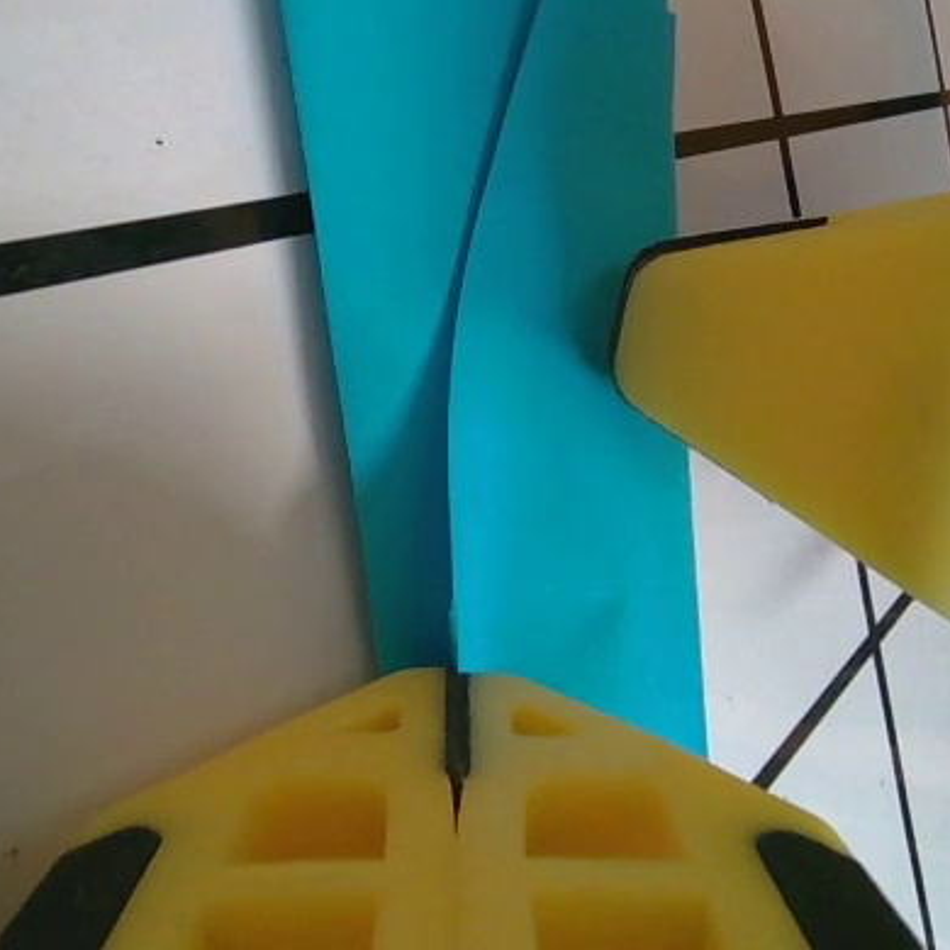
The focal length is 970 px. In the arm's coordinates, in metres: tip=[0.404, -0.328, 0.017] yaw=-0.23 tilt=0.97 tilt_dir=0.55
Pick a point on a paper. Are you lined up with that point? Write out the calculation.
Paper: pixel (498, 269)
Going straight down, the gripper lands at: (399, 710)
Offset right in the image: about 0.008 m
Offset up in the image: about 0.047 m
Image right, in the arm's axes = (cos(yaw), sin(yaw)) = (cos(-0.23), sin(-0.23)) = (0.974, -0.228)
Image up, in the arm's axes = (-sin(yaw), cos(yaw)) = (0.228, 0.974)
Move = offset right * image right + offset up * image up = 0.008 * (0.974, -0.228) + 0.047 * (0.228, 0.974) = (0.019, 0.044) m
Target = tip + move = (0.404, -0.328) + (0.019, 0.044) = (0.423, -0.284) m
Length of the move = sqrt(0.019^2 + 0.044^2) = 0.048 m
Lined up (within 0.02 m)? 0.048 >= 0.02, so no
